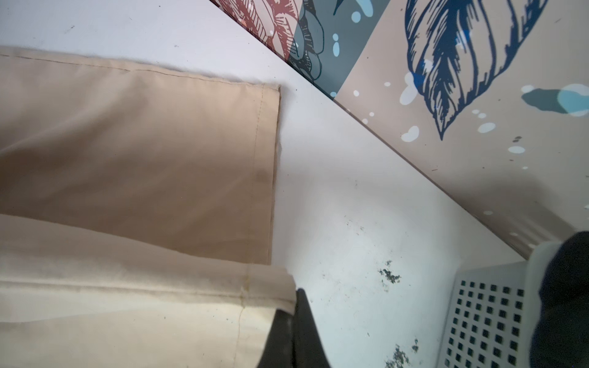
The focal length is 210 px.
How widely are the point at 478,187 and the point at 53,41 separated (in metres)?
0.554

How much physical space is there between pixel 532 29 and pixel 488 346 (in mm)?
253

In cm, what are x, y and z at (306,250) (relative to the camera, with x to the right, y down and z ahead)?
(1.5, 7.8, 24.5)

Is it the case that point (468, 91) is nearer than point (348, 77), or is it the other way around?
point (468, 91)

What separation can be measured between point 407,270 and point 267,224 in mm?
187

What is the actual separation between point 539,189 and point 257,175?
1.076 ft

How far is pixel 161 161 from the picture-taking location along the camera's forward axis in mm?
234

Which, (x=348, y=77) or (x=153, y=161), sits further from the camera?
(x=348, y=77)

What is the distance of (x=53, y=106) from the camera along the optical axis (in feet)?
0.736

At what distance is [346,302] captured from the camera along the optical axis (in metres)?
0.242

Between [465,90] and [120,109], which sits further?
[120,109]

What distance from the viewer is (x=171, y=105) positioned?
0.249 meters

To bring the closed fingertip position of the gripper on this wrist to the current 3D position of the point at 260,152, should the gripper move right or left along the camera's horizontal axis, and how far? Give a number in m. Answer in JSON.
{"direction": "left", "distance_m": 0.041}

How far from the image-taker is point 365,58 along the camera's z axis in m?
0.243

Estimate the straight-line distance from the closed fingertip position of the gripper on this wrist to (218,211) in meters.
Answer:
0.165

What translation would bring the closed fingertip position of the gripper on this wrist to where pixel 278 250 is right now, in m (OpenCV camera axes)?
(-0.017, 0.025, 0.145)

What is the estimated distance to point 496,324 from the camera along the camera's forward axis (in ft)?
0.630

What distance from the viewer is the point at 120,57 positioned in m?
0.248

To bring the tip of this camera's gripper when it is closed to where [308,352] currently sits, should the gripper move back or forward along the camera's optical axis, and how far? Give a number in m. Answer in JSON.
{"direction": "back", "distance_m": 0.034}

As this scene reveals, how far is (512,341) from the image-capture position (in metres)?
0.175

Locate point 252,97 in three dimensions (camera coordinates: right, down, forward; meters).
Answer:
(-0.055, -0.102, 0.271)

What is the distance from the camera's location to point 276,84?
0.923ft

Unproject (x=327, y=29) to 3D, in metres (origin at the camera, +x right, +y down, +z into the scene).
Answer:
(0.040, -0.166, 0.243)

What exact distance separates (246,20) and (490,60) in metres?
0.293

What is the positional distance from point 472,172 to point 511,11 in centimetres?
17.5
